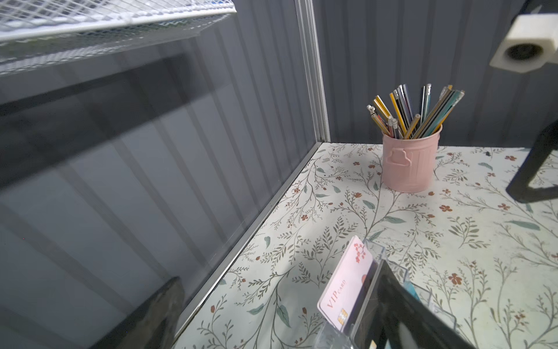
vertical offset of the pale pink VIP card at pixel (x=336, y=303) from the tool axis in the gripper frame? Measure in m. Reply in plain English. In the gripper's own frame, the vertical correction needed to align with the pale pink VIP card at pixel (x=336, y=303) is 0.100 m down.
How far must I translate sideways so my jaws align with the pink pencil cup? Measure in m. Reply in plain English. The lateral offset of the pink pencil cup from the gripper fingertips is 0.241 m right.
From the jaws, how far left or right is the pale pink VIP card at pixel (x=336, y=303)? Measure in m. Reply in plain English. In the left-right direction, the pale pink VIP card is displaced from the claw by 0.056 m right.
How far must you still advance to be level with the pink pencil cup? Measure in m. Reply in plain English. The forward offset of the pink pencil cup from the gripper's fingertips along the tool axis is 0.268 m.
